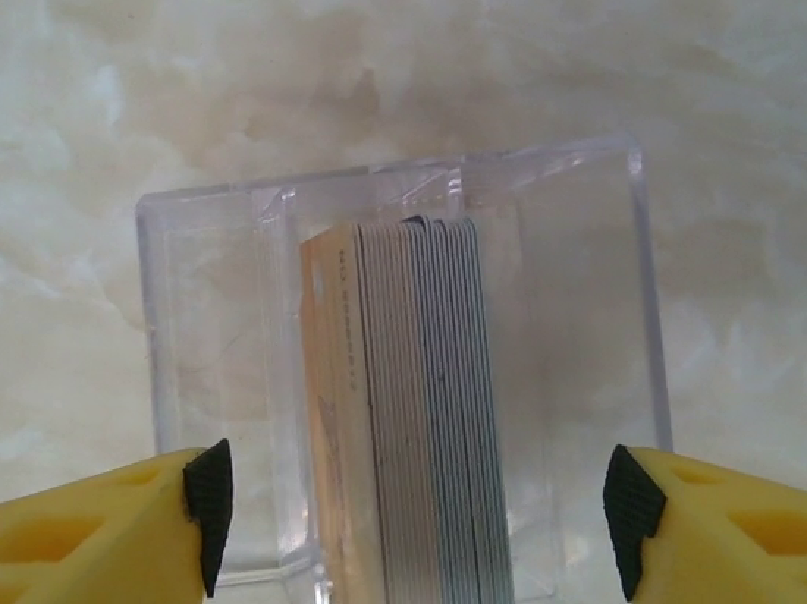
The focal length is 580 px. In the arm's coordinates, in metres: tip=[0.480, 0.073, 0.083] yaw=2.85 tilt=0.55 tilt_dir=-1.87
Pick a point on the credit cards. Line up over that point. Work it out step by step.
Credit cards: at (414, 384)
Where the gripper would land: (417, 467)
Error right in the picture ≈ 0.000 m
Error up in the picture ≈ 0.015 m
Picture right, in the arm's axes = (cos(yaw), sin(yaw)) = (cos(2.85), sin(2.85)) = (-0.958, 0.287)
Picture up, in the arm's axes = (-sin(yaw), cos(yaw)) = (-0.287, -0.958)
Move = error right · picture right + error up · picture up = 0.000 · (-0.958, 0.287) + 0.015 · (-0.287, -0.958) = (-0.004, -0.014) m
New position = tip + move = (0.480, 0.073) + (-0.004, -0.014) = (0.476, 0.059) m
Distance to move = √((-0.004)² + (-0.014)²) = 0.015 m
Lined up before the move (within 0.02 m)? 0.015 < 0.02, so yes
